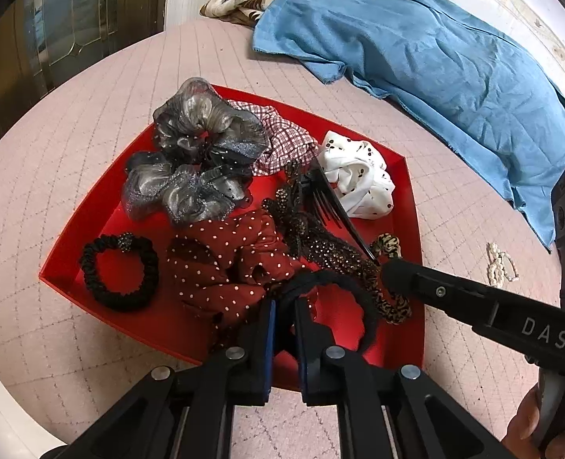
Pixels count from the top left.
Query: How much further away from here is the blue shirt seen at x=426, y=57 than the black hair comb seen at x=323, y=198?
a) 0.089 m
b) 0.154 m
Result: b
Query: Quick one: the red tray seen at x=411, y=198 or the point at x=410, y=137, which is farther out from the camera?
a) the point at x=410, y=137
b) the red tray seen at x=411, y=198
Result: a
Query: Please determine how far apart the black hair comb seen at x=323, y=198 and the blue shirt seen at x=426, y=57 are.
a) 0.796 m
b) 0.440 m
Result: b
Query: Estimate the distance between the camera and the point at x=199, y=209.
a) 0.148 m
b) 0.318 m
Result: a
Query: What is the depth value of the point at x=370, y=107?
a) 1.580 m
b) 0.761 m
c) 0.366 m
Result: c
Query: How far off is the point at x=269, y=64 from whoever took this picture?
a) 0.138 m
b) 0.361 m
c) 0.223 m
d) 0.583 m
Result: b
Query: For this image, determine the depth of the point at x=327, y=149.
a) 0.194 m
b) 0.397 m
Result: a
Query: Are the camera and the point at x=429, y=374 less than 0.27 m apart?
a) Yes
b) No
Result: a
